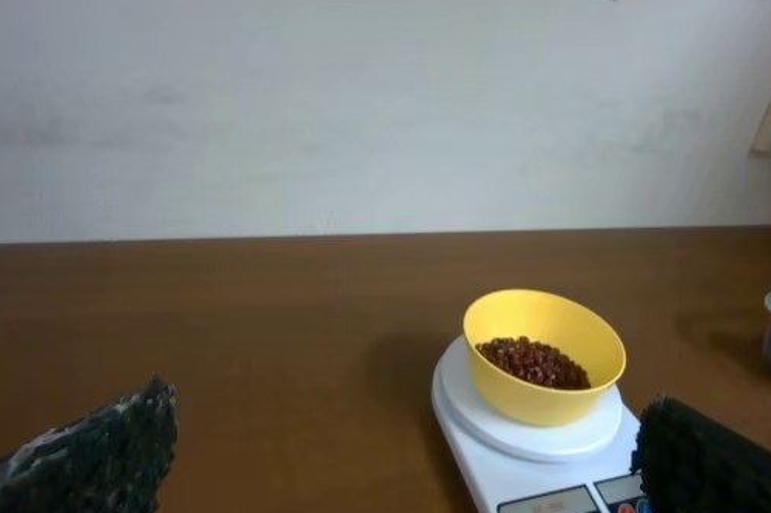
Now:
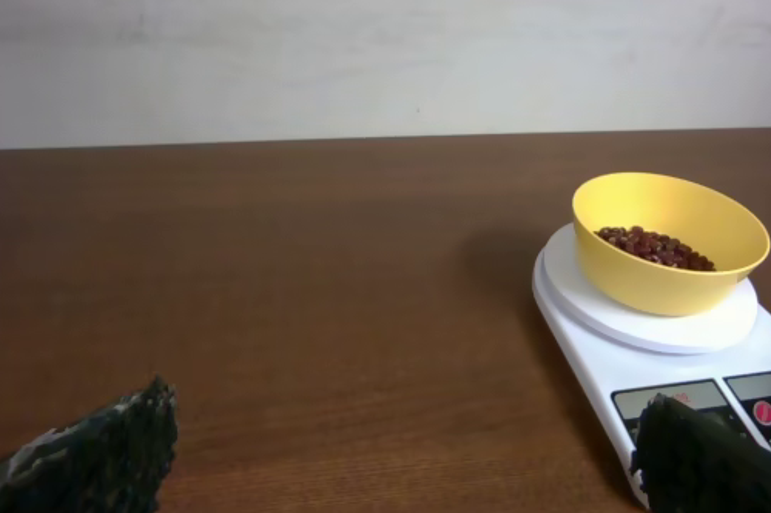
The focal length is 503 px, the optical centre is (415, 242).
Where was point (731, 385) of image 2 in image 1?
[600, 490]
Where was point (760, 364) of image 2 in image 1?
[625, 467]
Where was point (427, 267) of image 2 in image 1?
[334, 376]
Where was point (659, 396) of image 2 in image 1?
[538, 507]
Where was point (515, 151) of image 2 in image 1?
[422, 251]
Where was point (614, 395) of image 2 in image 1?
[500, 507]
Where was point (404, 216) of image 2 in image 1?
[314, 321]
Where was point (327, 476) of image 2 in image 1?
out of view
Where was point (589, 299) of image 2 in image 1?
[479, 411]
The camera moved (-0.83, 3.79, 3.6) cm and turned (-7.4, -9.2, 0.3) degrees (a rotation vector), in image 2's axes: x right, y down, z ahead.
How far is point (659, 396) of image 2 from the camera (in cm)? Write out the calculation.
In image 1: (538, 507)
Lens distortion: small
Corrected for the turn = (538, 507) rotated by (7.4, 9.2, -0.3) degrees = (619, 439)
Disparity in y = 439 - 396 = 43 px
Pixels from centre = 439 - 242 = 197 px
Depth = (focal length * move down - pixels from centre * move ahead) / disparity = (503 * 3.79 - 197 * 3.6) / 43 = (1906.37 - 709.2) / 43 = 1197.17 / 43 = 27.8 cm
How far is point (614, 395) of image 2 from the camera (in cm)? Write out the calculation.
In image 1: (500, 507)
Lens distortion: small
Corrected for the turn = (500, 507) rotated by (7.4, 9.2, -0.3) degrees = (580, 437)
Disparity in y = 437 - 395 = 42 px
Pixels from centre = 437 - 242 = 195 px
Depth = (focal length * move down - pixels from centre * move ahead) / disparity = (503 * 3.79 - 195 * 3.6) / 42 = (1906.37 - 702) / 42 = 1204.37 / 42 = 28.7 cm
